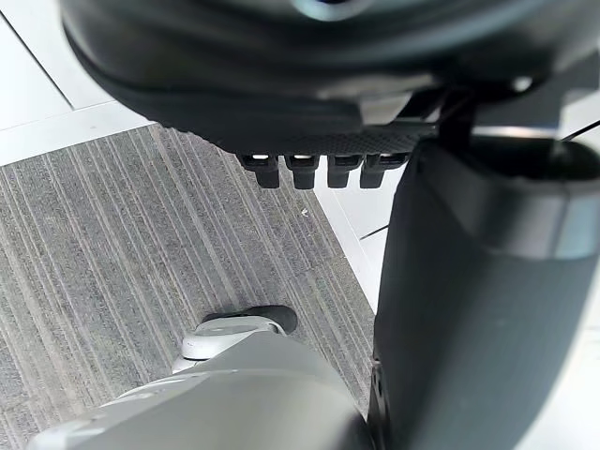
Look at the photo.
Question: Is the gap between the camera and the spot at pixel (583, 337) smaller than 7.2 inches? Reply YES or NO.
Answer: NO

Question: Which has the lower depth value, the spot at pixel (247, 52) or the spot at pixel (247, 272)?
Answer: the spot at pixel (247, 52)

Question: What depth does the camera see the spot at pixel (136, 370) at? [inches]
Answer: 21.2 inches

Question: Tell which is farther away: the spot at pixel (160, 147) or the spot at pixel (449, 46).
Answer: the spot at pixel (160, 147)

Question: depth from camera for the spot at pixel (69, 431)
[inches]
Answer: 4.2 inches

